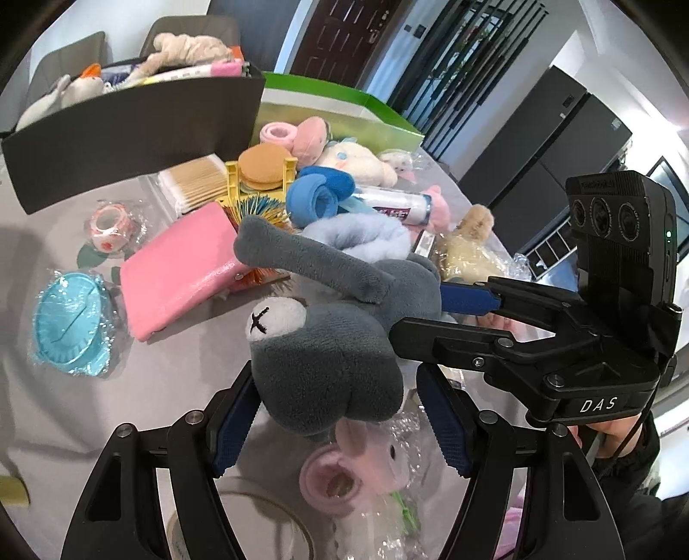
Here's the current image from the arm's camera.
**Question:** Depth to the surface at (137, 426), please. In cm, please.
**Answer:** It's roughly 12 centimeters from the lens.

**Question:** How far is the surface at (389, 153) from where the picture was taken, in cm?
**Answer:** Estimated at 34 centimeters.

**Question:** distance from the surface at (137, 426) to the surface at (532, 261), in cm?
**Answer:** Approximately 278 centimeters.

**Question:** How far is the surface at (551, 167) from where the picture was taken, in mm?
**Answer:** Around 1447 millimeters.

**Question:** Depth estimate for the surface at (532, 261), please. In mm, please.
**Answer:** Maybe 2057 millimeters.

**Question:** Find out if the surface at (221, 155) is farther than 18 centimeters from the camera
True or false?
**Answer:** True.

